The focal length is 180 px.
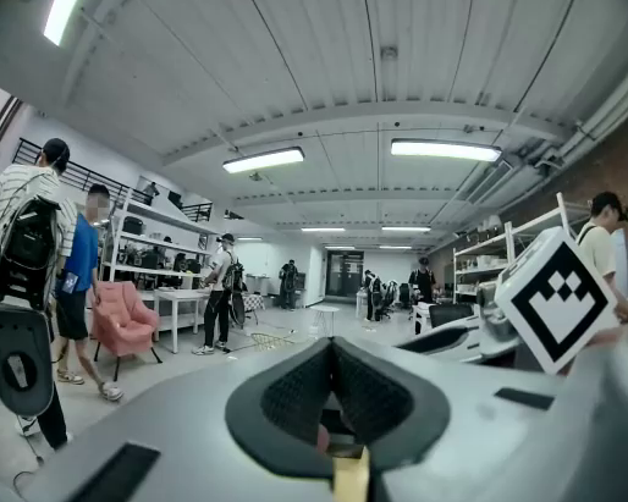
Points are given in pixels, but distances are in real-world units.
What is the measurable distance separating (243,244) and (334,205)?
319.0 cm

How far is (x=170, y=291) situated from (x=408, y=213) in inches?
193.59

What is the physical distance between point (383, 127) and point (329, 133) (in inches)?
25.76

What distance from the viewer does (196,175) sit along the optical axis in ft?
10.463

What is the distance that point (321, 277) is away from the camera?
5.270m

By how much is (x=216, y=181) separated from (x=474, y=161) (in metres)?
4.540

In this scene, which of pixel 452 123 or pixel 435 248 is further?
pixel 435 248

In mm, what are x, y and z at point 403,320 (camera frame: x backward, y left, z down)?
(-4648, -2491, 1969)

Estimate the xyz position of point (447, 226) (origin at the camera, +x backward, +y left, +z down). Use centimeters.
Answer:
(-428.1, -362.7, -65.8)

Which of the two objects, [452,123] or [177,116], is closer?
[452,123]

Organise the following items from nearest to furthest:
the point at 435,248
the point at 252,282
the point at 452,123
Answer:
1. the point at 452,123
2. the point at 435,248
3. the point at 252,282

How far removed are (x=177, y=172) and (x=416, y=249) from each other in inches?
234.10

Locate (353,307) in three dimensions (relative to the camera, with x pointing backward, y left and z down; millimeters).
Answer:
(-4996, -1108, 1592)

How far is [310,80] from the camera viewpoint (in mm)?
1341

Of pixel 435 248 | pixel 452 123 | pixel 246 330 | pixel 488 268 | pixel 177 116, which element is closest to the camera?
pixel 452 123

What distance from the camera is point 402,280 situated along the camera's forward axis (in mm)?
4854

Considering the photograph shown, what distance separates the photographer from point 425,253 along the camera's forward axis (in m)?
4.653

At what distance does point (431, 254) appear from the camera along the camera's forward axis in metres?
4.686

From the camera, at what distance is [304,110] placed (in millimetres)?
1713

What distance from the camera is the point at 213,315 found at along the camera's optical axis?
7.241 feet

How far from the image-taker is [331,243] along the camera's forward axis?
499.8cm

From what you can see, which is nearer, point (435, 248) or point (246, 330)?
point (246, 330)

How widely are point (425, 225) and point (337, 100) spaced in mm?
4056
